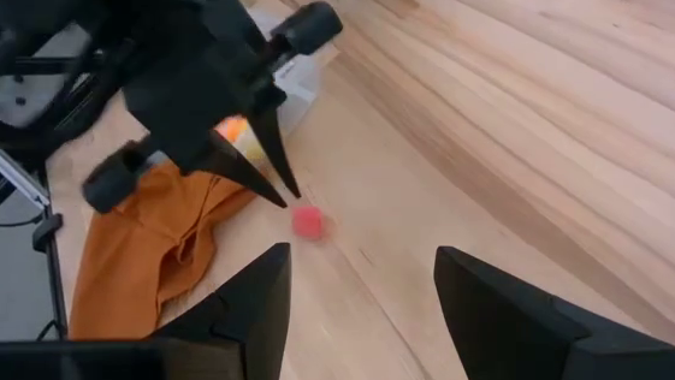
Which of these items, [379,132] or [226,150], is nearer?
[226,150]

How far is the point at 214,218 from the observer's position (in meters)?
0.406

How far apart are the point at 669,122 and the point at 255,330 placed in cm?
34.7

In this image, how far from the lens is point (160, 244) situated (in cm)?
42.3

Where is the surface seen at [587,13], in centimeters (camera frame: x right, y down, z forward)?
(21.9, -15.4, 35.4)

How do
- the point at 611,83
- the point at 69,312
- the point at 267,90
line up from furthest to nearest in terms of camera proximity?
1. the point at 69,312
2. the point at 611,83
3. the point at 267,90

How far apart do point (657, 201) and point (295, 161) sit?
0.301m

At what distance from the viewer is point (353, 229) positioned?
35.5cm

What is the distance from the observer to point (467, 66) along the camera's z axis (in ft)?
1.245

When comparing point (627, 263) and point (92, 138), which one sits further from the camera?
point (92, 138)

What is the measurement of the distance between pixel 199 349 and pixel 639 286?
30.3 cm

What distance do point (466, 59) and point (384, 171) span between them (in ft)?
0.446

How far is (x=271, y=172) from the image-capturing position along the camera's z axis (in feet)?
1.358

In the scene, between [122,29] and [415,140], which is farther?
[415,140]

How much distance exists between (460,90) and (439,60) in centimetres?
4.5

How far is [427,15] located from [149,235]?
39.5 centimetres

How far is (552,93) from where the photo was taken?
0.335 m

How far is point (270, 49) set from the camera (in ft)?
0.779

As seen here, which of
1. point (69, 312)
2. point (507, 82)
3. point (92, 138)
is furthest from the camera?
point (92, 138)

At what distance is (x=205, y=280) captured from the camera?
1.309 ft

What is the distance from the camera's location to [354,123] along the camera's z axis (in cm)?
40.6

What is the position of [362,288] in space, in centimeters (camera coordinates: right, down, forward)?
(2.1, 8.2, 32.9)

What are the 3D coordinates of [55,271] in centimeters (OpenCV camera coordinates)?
(-37.9, 10.9, 50.5)
